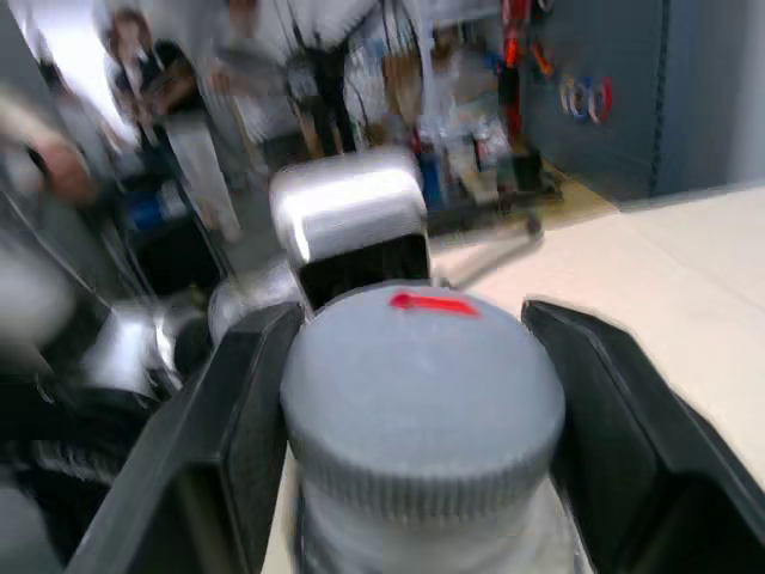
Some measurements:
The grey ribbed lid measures 44 millimeters across.
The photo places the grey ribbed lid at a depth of 70 millimeters.
